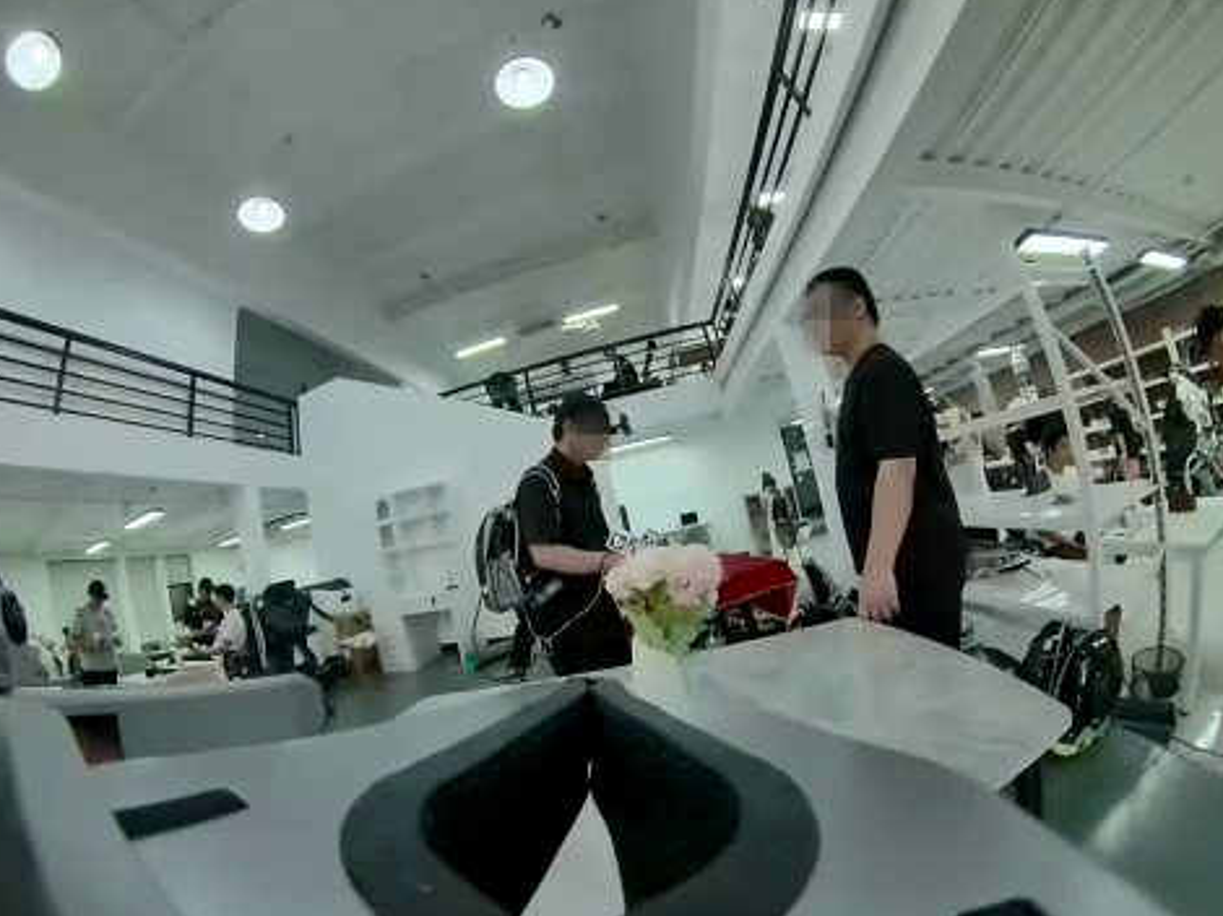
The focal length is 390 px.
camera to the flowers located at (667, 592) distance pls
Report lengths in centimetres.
48.3 centimetres.
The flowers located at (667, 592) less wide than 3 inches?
No.
